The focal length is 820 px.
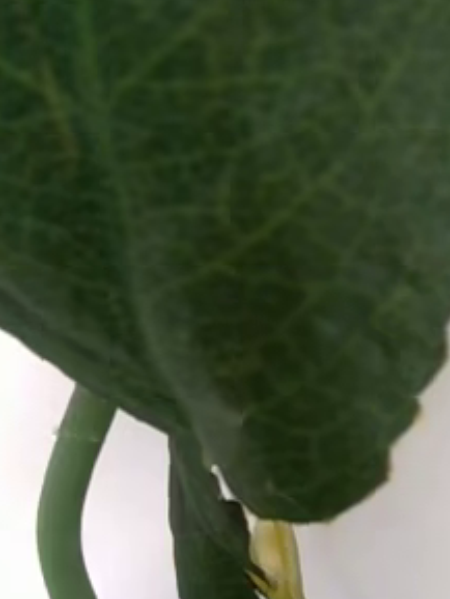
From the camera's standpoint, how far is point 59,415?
0.839 feet

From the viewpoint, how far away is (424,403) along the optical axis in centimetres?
31.1

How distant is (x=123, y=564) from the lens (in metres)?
0.255

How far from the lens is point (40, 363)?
257mm

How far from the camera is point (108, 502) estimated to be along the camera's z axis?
257mm

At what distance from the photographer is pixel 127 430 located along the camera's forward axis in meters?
0.264
